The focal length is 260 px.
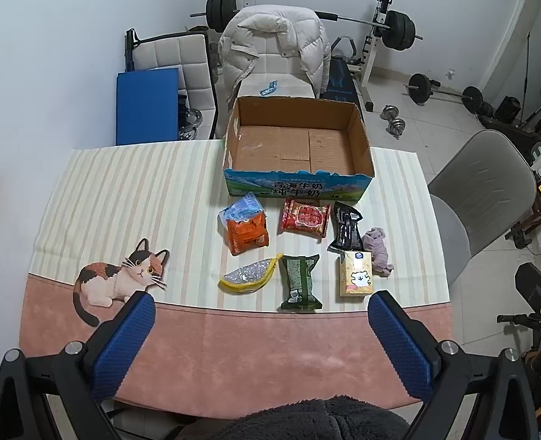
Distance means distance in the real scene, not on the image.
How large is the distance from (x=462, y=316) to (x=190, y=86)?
1.972m

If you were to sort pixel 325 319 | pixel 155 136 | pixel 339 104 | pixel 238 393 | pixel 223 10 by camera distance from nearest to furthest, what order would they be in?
pixel 238 393 < pixel 325 319 < pixel 339 104 < pixel 155 136 < pixel 223 10

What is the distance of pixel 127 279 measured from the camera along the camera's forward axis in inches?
20.88

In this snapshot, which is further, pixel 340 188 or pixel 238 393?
pixel 340 188

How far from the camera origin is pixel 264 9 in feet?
3.360

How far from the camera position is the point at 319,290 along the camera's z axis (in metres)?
0.542

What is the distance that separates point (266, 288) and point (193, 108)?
103.1 cm

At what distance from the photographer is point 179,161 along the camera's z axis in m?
0.679

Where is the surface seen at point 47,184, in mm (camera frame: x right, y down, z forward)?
(-705, -110, 592)

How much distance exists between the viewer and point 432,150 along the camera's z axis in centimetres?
167.9

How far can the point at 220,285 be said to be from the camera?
538mm

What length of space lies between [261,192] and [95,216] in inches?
18.26

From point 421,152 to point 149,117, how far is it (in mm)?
1790

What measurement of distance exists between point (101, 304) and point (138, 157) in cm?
43.4

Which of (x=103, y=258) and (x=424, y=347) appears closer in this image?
(x=424, y=347)

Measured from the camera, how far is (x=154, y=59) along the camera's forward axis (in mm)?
951

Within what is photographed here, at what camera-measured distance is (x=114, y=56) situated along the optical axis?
801 millimetres

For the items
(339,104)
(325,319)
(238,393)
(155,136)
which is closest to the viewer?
(238,393)

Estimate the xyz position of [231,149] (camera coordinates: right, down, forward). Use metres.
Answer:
(-0.095, -0.174, 0.622)

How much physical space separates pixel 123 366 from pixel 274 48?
1511 millimetres

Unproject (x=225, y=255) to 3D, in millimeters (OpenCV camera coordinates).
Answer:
(-99, 80, 568)

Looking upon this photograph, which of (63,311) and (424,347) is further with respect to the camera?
(63,311)

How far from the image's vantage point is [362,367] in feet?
1.537
